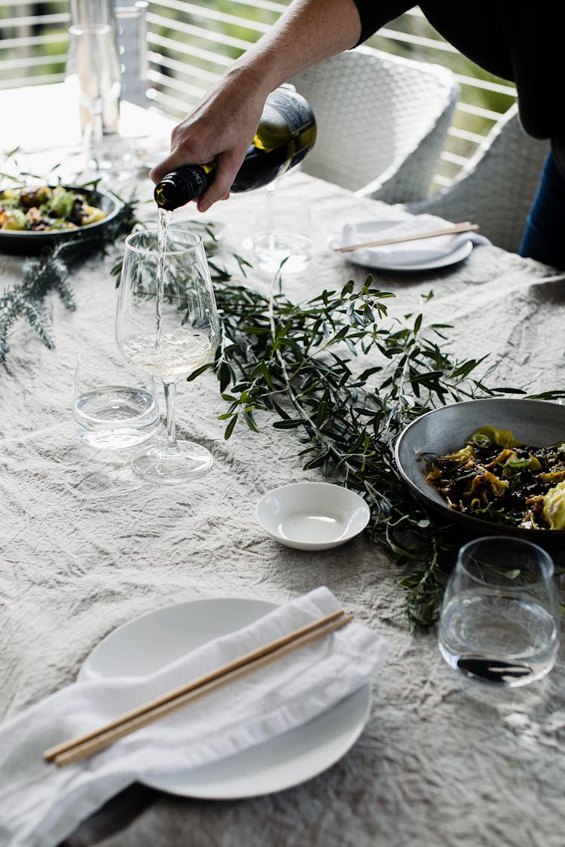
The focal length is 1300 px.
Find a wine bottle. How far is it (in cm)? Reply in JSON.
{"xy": [259, 156], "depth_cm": 127.4}
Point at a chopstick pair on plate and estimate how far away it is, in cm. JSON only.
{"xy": [190, 690], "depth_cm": 82.7}
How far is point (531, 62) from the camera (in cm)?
131.0
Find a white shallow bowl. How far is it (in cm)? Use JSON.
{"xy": [313, 515], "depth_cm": 102.3}
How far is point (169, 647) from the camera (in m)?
0.880
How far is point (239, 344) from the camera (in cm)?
127.1
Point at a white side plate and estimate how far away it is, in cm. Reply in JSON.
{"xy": [257, 760], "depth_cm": 80.4}
